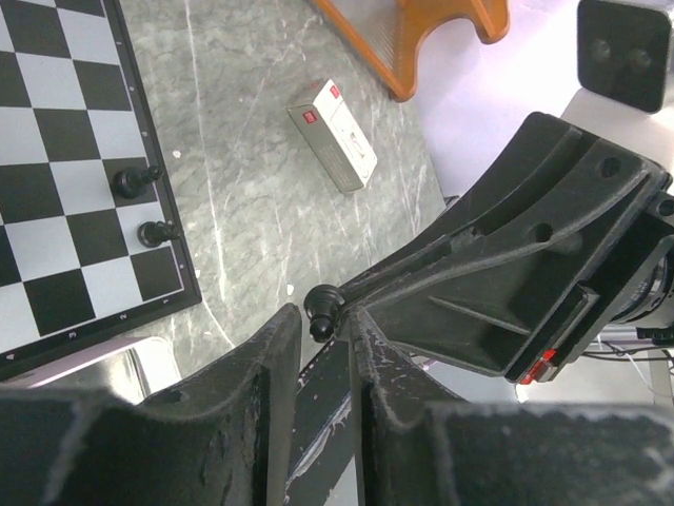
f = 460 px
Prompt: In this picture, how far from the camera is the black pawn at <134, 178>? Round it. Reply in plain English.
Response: Its depth is about 12 inches.

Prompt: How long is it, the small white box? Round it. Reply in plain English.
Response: 4 inches end to end.

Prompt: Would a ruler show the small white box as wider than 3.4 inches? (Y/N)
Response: N

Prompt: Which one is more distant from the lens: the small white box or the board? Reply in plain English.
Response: I think the small white box.

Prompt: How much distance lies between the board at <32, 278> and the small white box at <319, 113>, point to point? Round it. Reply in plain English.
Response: Straight line: 12 inches.

